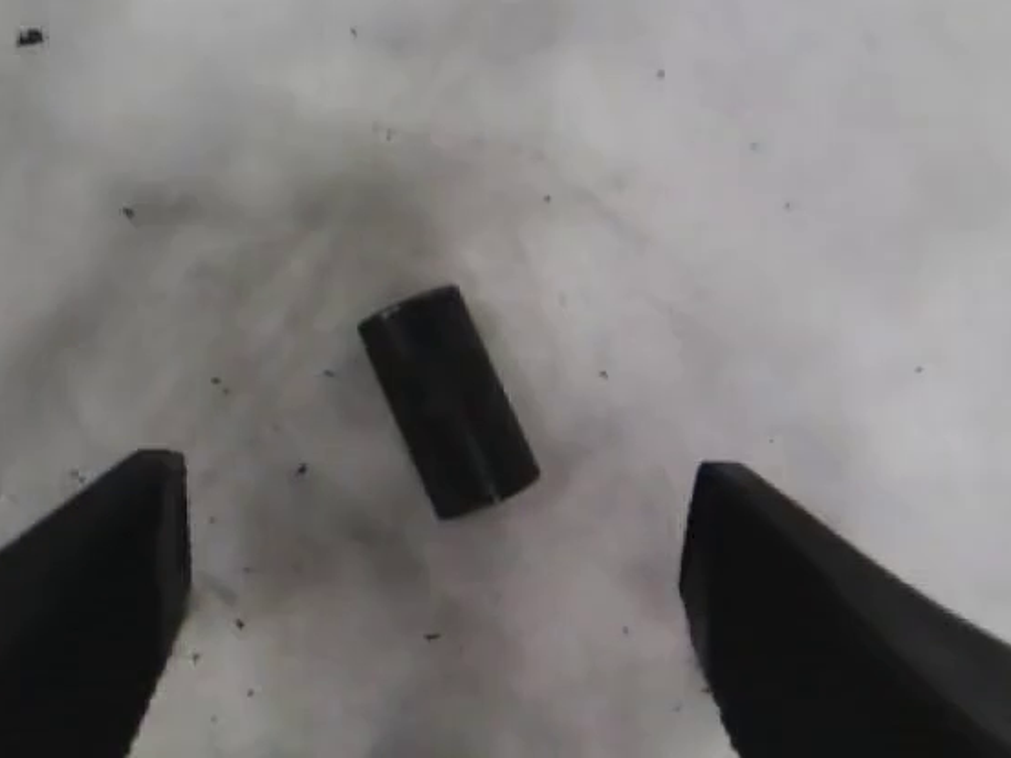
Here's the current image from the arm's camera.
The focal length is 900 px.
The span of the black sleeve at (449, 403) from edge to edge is 1.8 centimetres.
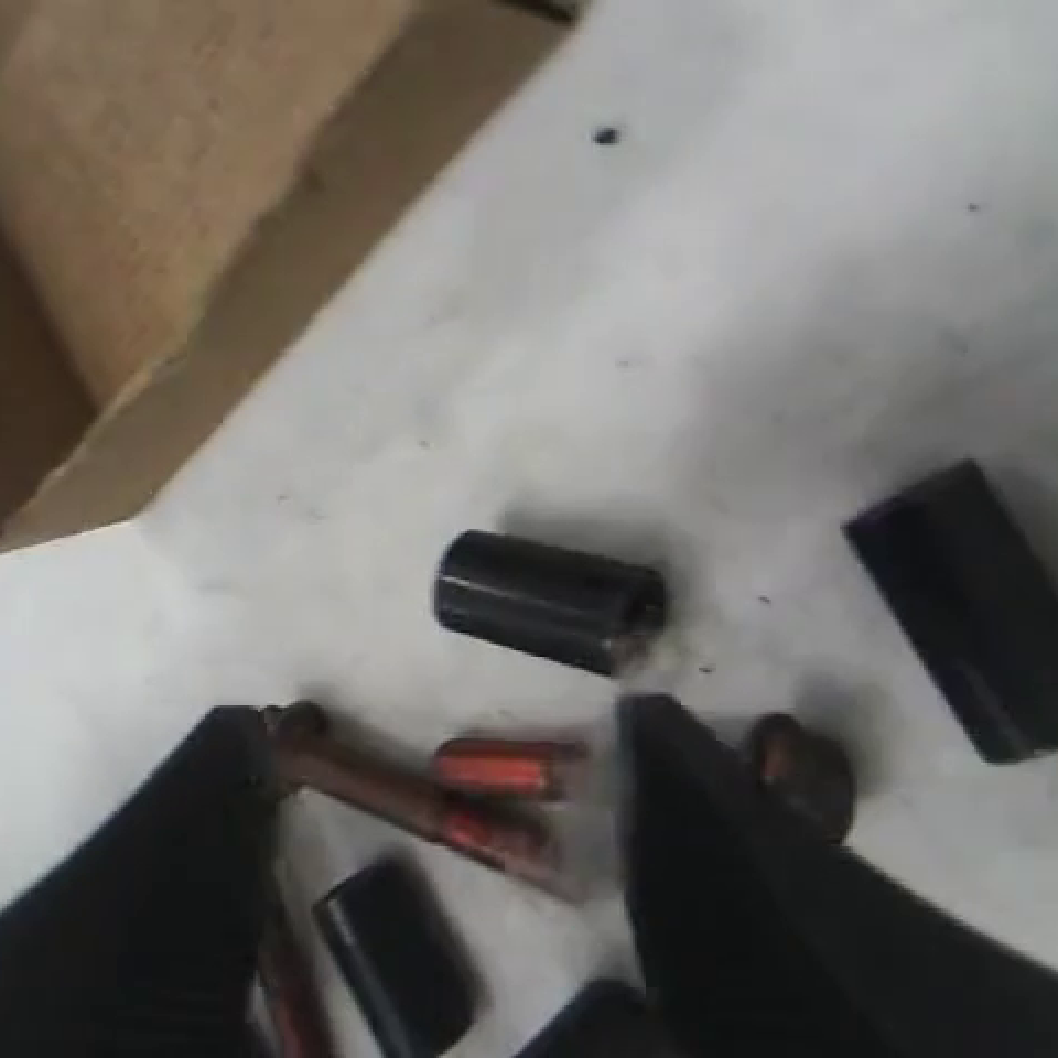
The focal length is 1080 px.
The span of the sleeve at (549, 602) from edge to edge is 1.7 centimetres.
